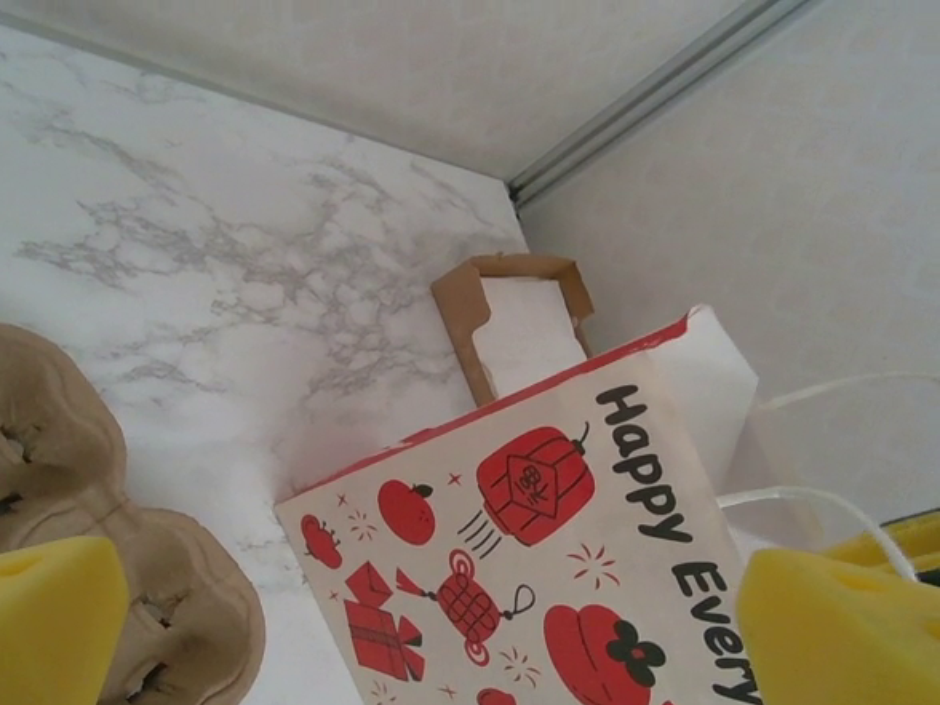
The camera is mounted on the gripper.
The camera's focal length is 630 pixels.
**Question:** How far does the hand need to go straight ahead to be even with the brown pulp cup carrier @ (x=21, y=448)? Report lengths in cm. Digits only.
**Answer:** 18.0

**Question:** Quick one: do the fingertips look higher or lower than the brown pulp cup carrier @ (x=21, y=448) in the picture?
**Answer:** lower

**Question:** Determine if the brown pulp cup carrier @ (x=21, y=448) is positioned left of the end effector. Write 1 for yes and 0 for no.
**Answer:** 1

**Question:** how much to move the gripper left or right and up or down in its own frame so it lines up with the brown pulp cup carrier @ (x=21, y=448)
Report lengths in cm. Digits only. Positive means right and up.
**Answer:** [-20.5, -10.8]

